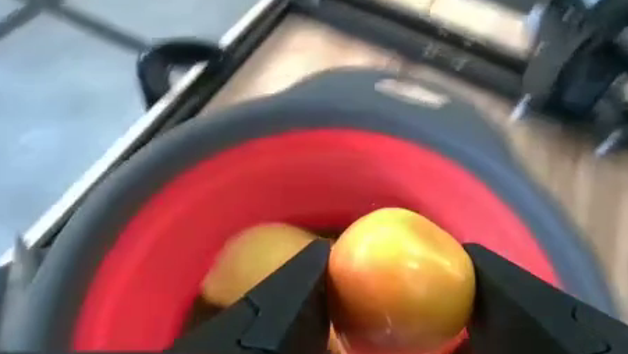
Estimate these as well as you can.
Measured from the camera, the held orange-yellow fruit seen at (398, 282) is 8.3 centimetres away.
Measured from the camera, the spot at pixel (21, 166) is 138.1 centimetres away.
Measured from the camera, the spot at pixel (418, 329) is 8.3 centimetres away.
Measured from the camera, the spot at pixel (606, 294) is 15.7 centimetres away.
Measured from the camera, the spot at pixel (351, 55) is 55.2 centimetres away.
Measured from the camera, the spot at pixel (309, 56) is 54.3 centimetres away.
